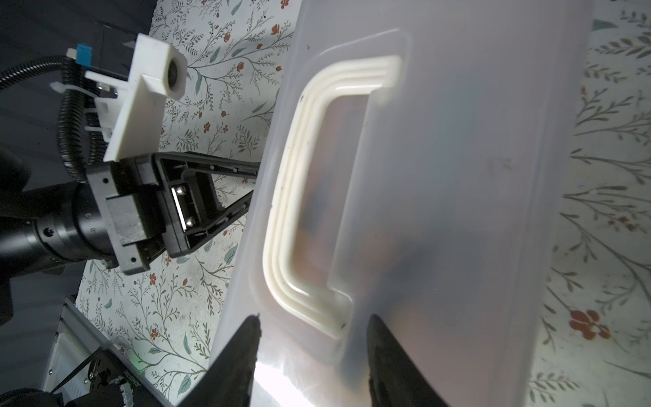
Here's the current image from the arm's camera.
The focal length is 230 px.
**Question:** Figure out whether the white C-shaped handle at pixel [281, 197] lies left or right of the hand.
**Answer:** left

**Question:** find the forward offset of the white C-shaped handle at pixel [281, 197] from the fingertips along the tool axis
Give it in centimeters.
**Answer:** 5.2

